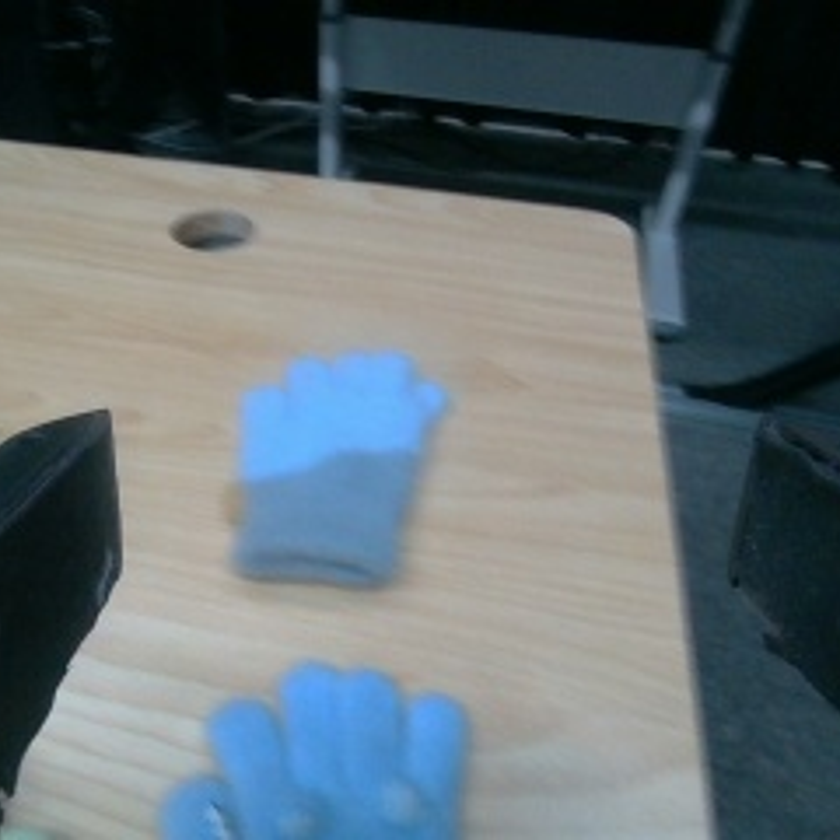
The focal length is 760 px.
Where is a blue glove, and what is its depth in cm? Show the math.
Position in the image: (341, 771)
Endpoints: (215, 752), (467, 752)
Size in the image = 467 - 215 = 252 px
True size ≈ 7.3 cm
Distance = focal length * true size / size in the image = 760 * 7.3 / 252 = 22.0 cm
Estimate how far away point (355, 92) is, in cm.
202.2
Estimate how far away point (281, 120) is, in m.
2.06
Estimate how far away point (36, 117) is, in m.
1.54
